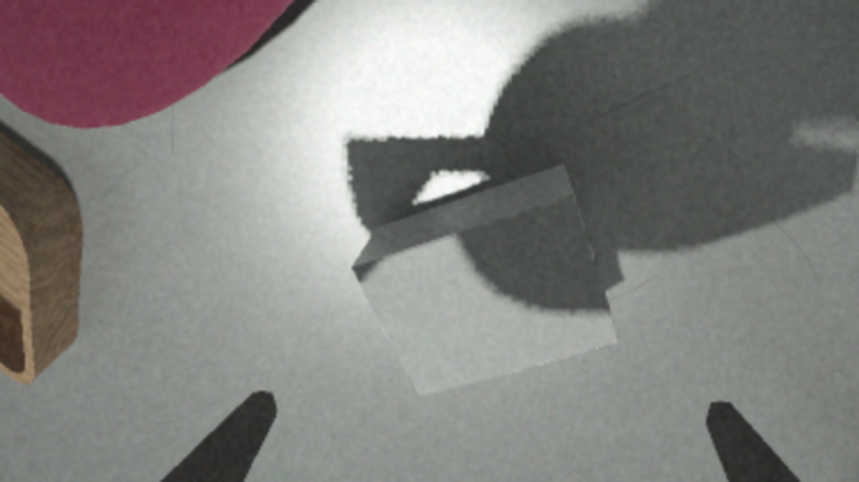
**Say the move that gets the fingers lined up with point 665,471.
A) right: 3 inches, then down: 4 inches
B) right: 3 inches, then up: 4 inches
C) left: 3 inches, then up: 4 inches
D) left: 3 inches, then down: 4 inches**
A) right: 3 inches, then down: 4 inches

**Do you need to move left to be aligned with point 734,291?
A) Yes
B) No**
B) No

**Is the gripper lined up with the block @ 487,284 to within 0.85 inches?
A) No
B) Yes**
B) Yes

